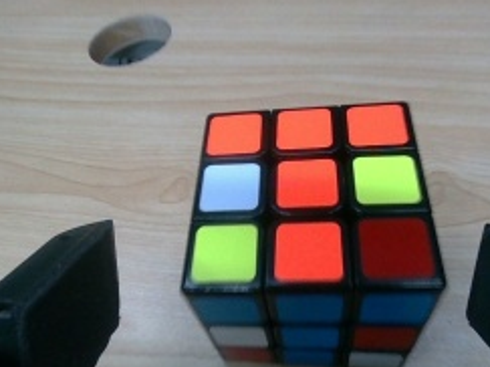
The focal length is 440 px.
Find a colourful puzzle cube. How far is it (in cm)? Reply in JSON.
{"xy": [313, 283], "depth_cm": 9.3}
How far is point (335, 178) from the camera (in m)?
0.107
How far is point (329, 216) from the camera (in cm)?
10.1
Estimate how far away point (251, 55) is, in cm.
22.9
